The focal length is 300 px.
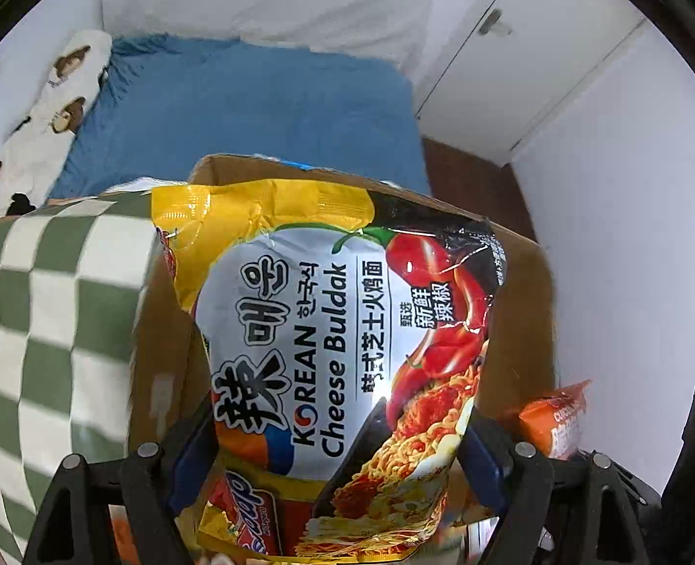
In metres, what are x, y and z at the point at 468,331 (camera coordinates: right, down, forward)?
(0.036, 0.014, 0.083)

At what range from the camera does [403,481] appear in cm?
7.7

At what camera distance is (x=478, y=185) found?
67.34 inches

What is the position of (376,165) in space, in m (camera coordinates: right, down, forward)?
(0.088, -0.349, 0.836)

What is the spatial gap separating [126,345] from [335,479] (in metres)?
0.220

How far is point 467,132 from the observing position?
64.99 inches

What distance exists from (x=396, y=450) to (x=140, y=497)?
7.3 centimetres

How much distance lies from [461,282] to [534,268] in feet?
0.819

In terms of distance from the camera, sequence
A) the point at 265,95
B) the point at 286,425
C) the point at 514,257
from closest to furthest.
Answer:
the point at 286,425, the point at 514,257, the point at 265,95

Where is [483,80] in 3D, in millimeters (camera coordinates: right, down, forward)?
(758, -1138, 1251)

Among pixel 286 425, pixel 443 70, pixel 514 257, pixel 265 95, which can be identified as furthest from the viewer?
pixel 443 70

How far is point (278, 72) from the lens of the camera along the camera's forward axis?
35.24 inches

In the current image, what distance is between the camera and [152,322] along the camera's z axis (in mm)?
148

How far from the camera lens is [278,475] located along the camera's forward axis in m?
0.072

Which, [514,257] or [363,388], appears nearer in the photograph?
[363,388]

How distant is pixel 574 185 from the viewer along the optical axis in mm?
1333

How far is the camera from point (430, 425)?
0.079 m

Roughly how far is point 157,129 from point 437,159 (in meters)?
1.511

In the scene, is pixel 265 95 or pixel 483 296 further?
pixel 265 95

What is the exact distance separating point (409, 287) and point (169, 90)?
1.129m

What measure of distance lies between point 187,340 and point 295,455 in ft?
0.589

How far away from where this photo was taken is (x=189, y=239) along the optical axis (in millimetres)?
80

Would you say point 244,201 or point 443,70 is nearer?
point 244,201
